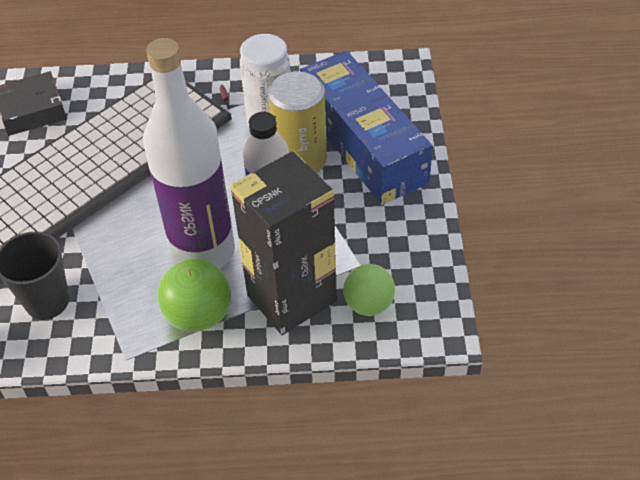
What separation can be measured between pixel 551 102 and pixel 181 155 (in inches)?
67.18

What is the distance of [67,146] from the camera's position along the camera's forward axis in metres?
1.226

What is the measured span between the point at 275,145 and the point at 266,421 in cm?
99.1

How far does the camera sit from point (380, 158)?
1.126 m

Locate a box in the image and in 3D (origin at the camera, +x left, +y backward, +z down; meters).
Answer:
[287,240], at (0.032, -0.942, 0.000)

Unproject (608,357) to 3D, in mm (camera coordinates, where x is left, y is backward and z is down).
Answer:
(-598, -2004, 244)

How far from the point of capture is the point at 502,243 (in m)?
2.200

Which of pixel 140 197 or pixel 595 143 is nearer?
pixel 140 197

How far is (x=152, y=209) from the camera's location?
117.6cm

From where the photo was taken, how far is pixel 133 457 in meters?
1.894

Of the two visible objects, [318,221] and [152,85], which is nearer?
[318,221]

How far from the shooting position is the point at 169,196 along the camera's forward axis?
1013 millimetres

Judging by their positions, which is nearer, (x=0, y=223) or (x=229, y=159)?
(x=0, y=223)

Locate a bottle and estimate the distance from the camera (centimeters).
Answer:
(186,165), 97.2 centimeters

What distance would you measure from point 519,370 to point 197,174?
118.6 centimetres

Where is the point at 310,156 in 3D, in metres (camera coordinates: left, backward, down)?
(0.012, -1.171, -0.101)

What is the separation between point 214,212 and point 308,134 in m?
0.168

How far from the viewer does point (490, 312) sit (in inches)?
81.99

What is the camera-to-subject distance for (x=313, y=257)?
0.992 metres
